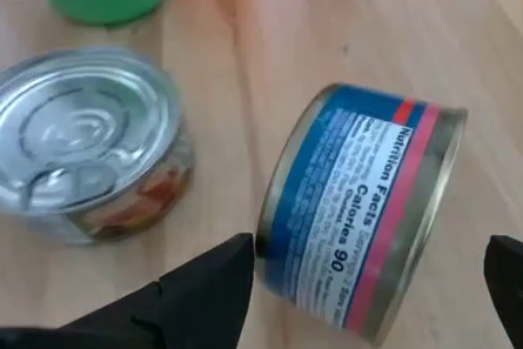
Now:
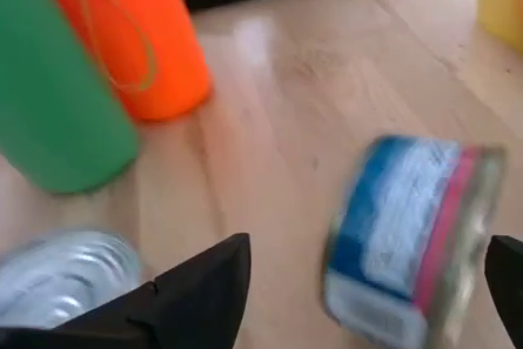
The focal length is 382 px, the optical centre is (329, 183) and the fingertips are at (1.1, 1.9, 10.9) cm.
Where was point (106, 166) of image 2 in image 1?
[133, 3]
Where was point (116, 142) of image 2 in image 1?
out of view
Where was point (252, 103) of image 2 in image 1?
out of view
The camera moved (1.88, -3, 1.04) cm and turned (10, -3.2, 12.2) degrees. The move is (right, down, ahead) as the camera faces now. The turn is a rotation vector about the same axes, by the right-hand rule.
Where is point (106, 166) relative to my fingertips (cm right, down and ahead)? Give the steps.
In image 1: (133, 3)
Lens distortion: small
Without the rotation = (133, 3) rotated by (-10, 3.2, -12.2) degrees = (145, 121)
Shift in y = 121 - 166 = -45 px
Pixels from centre = 121 - 183 = -62 px
Depth = (focal length × move down - pixels from centre × move ahead) / shift = (382 × (-3) - (-62) × 1.04) / (-45) = (-1146 - (-64.48)) / (-45) = -1081.52 / (-45) = 24.0 cm
Right of the camera ≈ -14.2 cm
Down from the camera ≈ -1.1 cm
From the fingertips = (right, down, depth) - fingertips = (-14.2, -1.1, 24.0) - (1.1, 1.9, 10.9) = (-15.3, -3.0, 13.1) cm
Would closing now pinch that exact spot? no
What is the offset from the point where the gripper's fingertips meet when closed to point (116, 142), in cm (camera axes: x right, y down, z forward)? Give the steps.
In image 1: out of view, so can't triangulate
Depth ≈ 23.9 cm
Right of the camera ≈ -13.5 cm
Down from the camera ≈ -2.6 cm
From the fingertips = (right, down, depth) - fingertips = (-13.5, -2.6, 23.9) - (1.1, 1.9, 10.9) = (-14.6, -4.5, 13.0) cm
Would closing now pinch that exact spot? no
